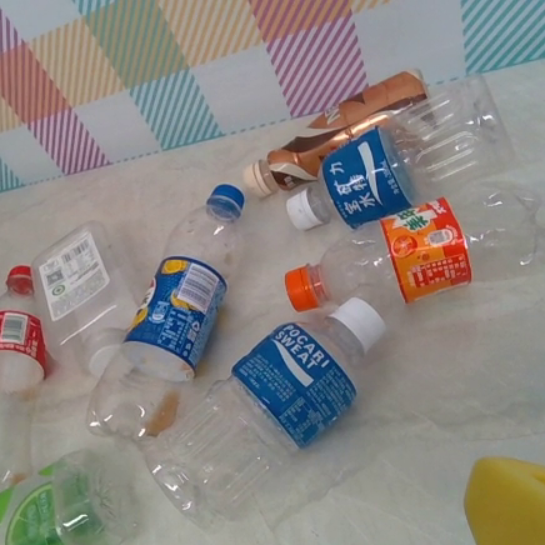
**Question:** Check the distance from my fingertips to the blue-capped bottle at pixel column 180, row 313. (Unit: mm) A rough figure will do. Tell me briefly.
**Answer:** roughly 258 mm

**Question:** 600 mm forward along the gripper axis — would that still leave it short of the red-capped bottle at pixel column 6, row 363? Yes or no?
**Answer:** no

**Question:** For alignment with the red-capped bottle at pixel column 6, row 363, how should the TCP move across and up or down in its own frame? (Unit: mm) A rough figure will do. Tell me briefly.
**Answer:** You'd move 174 mm to the left and 155 mm down.

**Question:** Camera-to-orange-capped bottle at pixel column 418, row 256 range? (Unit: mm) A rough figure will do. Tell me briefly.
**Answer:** It's 291 mm away.

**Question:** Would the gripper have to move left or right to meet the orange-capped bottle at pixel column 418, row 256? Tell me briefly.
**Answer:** My answer: right.

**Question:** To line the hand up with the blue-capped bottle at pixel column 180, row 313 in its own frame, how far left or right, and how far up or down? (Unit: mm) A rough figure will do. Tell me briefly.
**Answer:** Go 25 mm to the left and 89 mm down.

